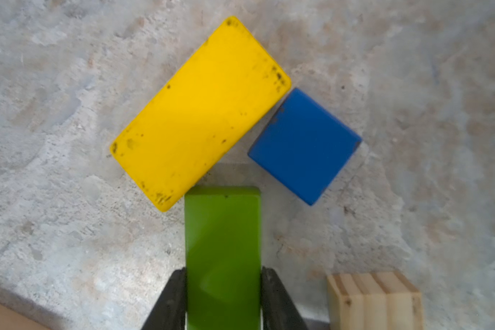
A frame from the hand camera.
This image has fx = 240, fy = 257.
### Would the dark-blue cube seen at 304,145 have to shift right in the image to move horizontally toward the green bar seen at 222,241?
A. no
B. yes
A.

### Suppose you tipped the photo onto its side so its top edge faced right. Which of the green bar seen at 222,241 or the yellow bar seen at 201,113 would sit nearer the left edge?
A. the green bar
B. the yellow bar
A.

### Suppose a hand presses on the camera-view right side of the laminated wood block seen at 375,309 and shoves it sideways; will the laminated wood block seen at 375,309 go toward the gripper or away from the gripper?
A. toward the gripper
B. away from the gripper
A.

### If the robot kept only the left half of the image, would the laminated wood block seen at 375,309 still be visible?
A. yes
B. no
B.

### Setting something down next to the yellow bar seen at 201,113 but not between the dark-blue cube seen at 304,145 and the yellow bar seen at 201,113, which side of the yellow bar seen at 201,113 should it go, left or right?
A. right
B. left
B.

